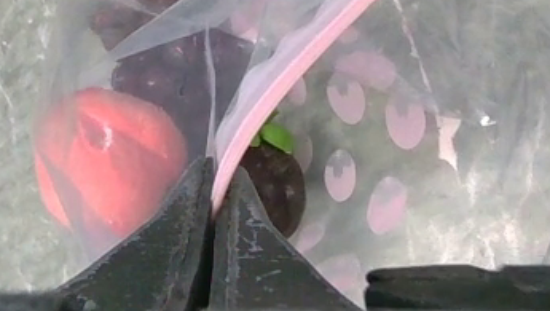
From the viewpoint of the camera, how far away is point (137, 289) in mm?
82

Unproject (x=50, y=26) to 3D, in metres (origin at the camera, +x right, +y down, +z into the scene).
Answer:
(-0.148, -0.085, 0.441)

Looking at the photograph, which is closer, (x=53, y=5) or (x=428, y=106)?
(x=428, y=106)

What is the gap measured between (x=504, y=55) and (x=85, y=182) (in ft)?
0.72

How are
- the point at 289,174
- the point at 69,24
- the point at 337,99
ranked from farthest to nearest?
the point at 69,24, the point at 337,99, the point at 289,174

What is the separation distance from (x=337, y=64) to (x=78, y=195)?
0.16 meters

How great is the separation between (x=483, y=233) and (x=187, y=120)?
0.17 metres

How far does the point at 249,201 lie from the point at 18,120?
1.271ft

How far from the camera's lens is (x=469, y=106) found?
1.216ft

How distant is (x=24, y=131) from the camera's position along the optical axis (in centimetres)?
46.5

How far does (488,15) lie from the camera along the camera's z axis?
0.36 metres

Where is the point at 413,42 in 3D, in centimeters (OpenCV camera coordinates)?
(7.5, -6.2, 37.2)

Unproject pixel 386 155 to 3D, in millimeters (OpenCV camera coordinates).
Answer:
(62, -1, 390)

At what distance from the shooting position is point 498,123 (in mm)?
368

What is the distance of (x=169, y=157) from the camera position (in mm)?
323

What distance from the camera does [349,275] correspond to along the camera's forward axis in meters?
0.41

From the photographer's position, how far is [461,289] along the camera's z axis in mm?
86

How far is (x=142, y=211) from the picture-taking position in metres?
0.32

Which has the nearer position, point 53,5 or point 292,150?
point 292,150

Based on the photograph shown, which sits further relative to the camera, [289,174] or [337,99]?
[337,99]

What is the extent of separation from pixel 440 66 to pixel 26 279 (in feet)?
1.06

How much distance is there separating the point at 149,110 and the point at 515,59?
190 millimetres

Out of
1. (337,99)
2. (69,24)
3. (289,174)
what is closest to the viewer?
(289,174)
